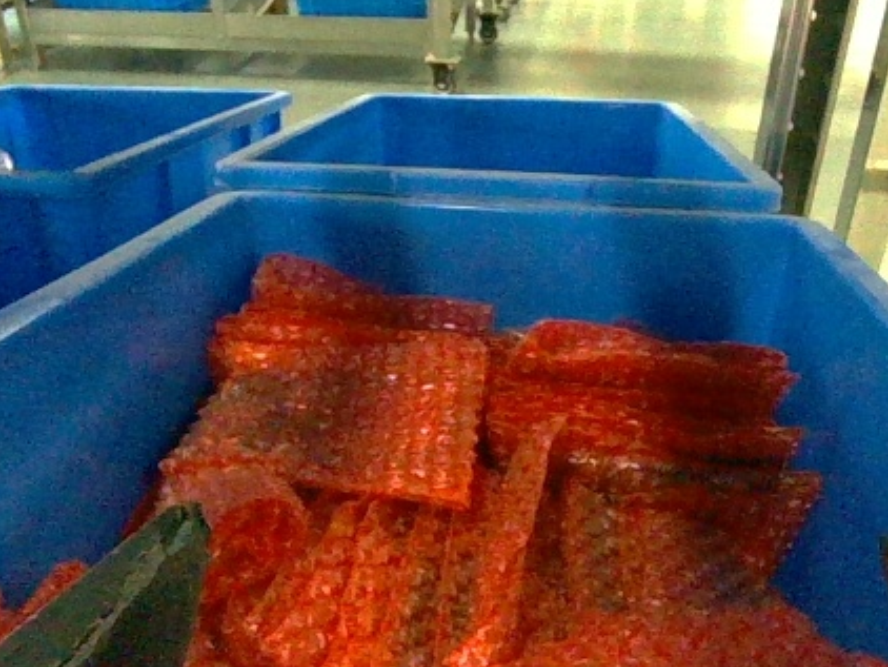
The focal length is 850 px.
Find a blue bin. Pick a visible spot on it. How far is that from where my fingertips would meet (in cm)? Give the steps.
Where the fingertips would meet: pixel (539, 530), depth ≈ 10.1 cm
Blue bin: pixel (392, 146), depth ≈ 90.9 cm
Forward = object depth - fingertip depth = 90.9 - 10.1 = 80.8 cm
Right of the fingertips ≈ -8.6 cm
Down from the fingertips ≈ -23.1 cm
Straight-line distance = √(forward² + right² + down²) = √(80.8² + (-8.6)² + (-23.1)²) = 84.5 cm
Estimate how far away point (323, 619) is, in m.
0.28
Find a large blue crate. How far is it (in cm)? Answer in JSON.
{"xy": [93, 177], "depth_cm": 54.6}
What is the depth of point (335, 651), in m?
0.27
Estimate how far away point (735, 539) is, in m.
0.39
